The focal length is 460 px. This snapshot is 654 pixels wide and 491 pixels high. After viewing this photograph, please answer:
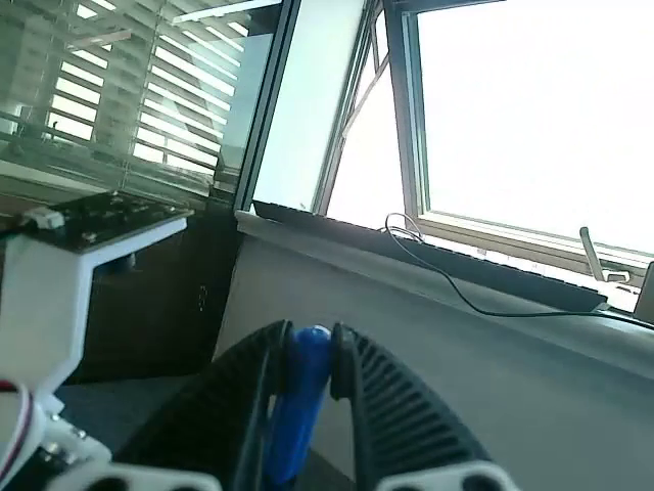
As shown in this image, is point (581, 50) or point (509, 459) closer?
point (509, 459)

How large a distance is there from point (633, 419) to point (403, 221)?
2.316 feet

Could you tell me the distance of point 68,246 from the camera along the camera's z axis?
0.127 m

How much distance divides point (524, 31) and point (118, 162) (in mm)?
713

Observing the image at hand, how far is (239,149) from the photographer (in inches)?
32.74

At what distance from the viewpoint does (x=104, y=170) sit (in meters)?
0.687

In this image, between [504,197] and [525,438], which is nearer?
[525,438]

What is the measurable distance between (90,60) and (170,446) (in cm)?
72.2

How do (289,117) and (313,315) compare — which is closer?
(313,315)

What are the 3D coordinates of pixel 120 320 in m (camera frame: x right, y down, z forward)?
(-0.330, 0.112, 0.696)

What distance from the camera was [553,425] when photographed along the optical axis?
1.383 feet

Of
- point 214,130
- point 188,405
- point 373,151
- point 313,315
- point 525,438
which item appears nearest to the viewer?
point 188,405

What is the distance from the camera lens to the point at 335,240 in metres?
0.611

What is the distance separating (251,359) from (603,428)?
39.9cm

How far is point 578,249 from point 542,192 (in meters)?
0.124

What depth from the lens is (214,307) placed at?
0.798 meters

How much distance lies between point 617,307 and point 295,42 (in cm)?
70.3

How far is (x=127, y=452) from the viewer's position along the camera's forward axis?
0.078m

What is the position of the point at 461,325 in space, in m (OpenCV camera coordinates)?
(0.131, 0.085, 0.494)

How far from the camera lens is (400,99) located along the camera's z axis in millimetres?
999

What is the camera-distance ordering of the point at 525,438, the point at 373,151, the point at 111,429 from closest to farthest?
the point at 525,438 < the point at 111,429 < the point at 373,151

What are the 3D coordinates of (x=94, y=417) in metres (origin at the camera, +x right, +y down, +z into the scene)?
(-0.294, 0.206, 0.555)

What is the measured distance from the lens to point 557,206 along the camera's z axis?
2.828ft
